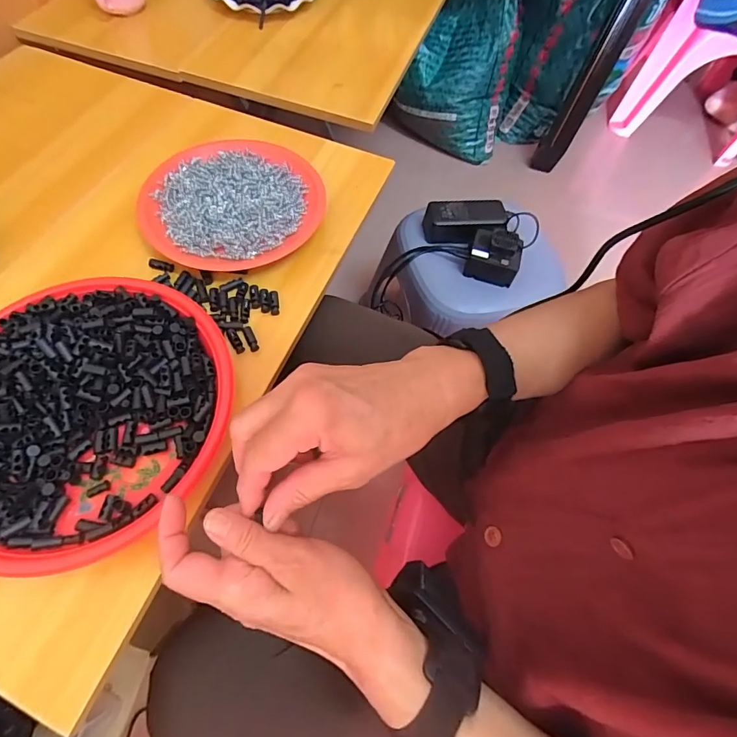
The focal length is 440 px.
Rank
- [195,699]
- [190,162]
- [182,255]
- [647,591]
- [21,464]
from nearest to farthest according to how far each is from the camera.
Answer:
[647,591] → [21,464] → [195,699] → [182,255] → [190,162]

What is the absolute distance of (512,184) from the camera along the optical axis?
4.988 feet

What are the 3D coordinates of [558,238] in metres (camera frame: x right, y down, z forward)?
(0.708, -0.507, 1.697)

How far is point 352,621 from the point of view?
9.57 inches

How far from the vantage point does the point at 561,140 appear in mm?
1254

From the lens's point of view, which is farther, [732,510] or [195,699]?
[195,699]

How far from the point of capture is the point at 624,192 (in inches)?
63.78

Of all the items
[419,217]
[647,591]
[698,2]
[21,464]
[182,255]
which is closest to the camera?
[647,591]

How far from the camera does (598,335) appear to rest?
1.074ft

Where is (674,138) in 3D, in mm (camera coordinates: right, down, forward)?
(1013, -779, 1497)

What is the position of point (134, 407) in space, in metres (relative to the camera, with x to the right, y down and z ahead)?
(-0.192, 0.030, 0.345)

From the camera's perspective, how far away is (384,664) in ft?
0.798

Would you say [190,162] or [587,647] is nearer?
[587,647]

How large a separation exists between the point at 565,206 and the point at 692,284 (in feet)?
5.249

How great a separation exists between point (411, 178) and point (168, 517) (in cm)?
133.9

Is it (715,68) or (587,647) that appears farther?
(715,68)

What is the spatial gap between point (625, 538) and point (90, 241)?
521 mm

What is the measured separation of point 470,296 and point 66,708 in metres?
0.656

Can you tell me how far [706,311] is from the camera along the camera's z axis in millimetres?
243

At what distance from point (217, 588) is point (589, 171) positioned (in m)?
1.765

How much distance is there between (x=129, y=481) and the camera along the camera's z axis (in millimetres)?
335

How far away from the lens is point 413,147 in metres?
1.303

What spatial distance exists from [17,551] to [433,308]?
0.586 metres
